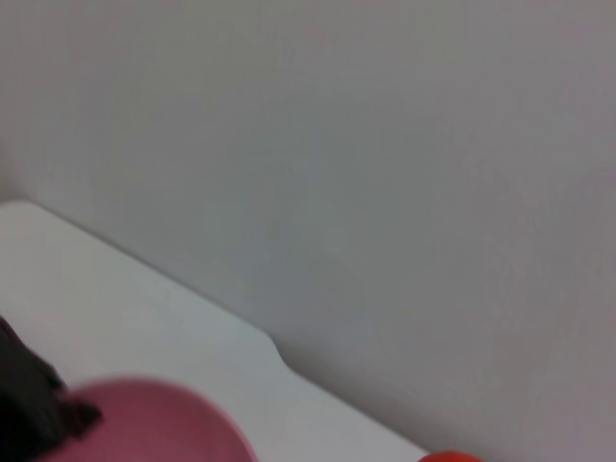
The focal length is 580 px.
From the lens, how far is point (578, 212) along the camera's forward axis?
33.6cm

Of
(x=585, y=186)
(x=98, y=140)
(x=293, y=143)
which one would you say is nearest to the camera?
(x=585, y=186)

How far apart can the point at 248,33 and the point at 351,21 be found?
8.7 cm

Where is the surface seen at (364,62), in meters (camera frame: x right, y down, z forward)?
(0.032, -0.110, 0.378)

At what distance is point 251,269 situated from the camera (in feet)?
1.729

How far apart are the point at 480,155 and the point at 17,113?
503mm

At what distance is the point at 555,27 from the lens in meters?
0.308

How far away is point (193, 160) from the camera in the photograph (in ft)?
1.672

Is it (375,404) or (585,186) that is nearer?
(585,186)

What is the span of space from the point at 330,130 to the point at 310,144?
0.074 ft

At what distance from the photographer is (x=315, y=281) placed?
19.13 inches

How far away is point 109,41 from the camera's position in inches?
19.84

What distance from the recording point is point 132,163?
0.555m

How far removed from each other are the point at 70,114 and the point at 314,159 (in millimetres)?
282

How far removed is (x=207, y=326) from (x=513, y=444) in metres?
0.287

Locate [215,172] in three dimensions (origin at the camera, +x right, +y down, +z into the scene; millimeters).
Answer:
(-86, -51, 501)

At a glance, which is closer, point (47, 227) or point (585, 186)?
point (585, 186)

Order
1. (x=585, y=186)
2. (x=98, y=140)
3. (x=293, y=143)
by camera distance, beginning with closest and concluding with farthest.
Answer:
(x=585, y=186), (x=293, y=143), (x=98, y=140)

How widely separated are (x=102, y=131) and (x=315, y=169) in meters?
0.240

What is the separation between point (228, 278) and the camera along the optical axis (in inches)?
21.73

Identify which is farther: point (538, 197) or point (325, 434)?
point (325, 434)

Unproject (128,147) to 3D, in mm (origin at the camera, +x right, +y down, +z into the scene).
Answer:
(-174, -79, 548)

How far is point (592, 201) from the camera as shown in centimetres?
33.0
